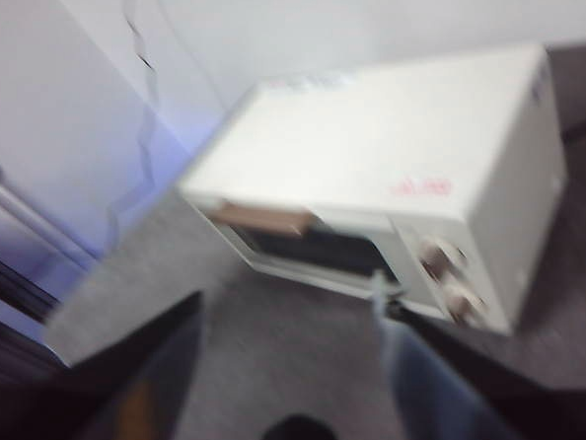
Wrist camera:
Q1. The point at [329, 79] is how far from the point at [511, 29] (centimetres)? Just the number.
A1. 32.9

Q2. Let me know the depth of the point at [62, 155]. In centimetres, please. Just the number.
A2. 112.6

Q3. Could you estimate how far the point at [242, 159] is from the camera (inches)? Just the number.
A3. 19.5

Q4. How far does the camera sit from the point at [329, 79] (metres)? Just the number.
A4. 0.517

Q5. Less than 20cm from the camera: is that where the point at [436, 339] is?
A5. yes

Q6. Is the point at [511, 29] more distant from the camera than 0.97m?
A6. no

